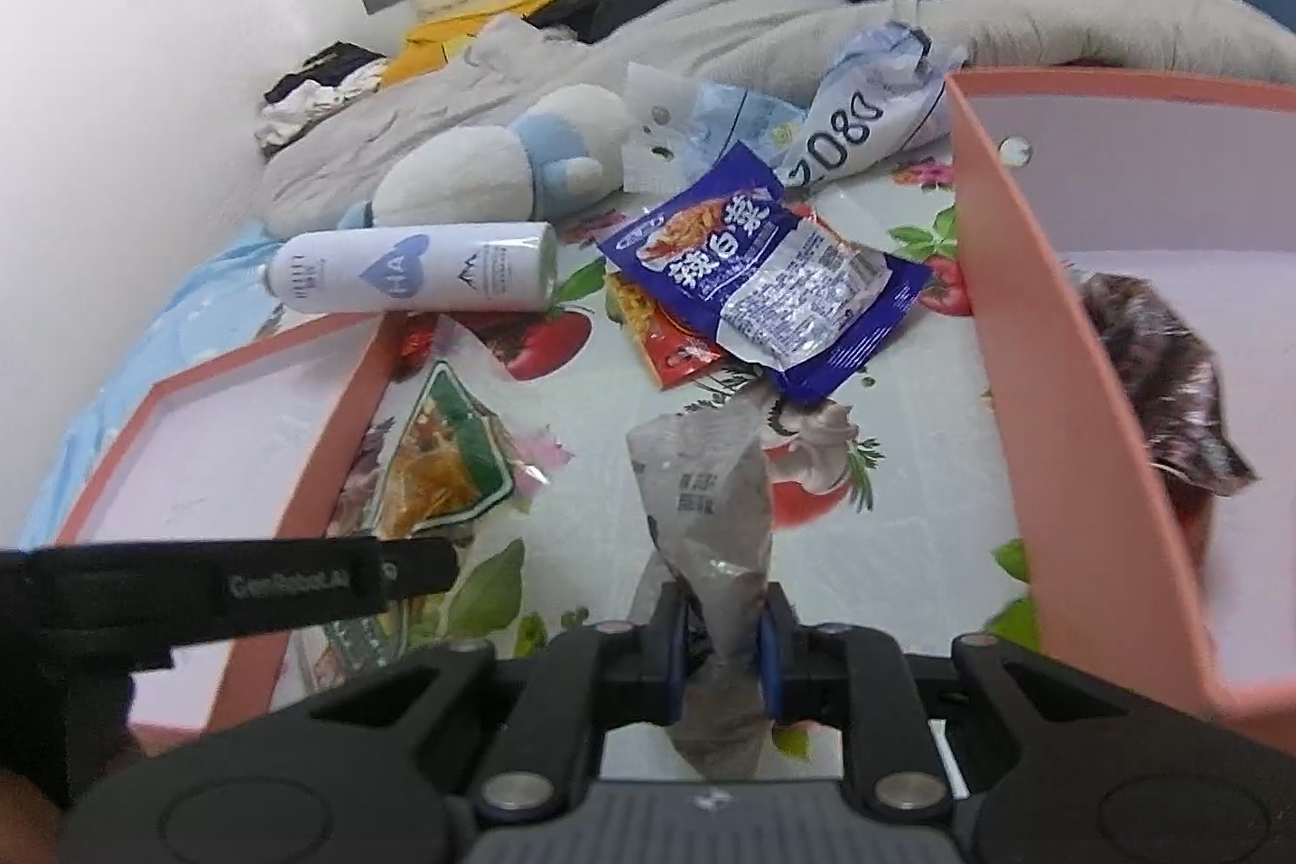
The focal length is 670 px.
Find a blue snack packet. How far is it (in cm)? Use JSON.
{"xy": [803, 304], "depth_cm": 33.7}
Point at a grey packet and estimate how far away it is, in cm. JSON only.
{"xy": [697, 463], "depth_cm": 12.7}
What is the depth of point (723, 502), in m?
0.122
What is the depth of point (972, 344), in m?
0.322
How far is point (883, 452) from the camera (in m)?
0.285
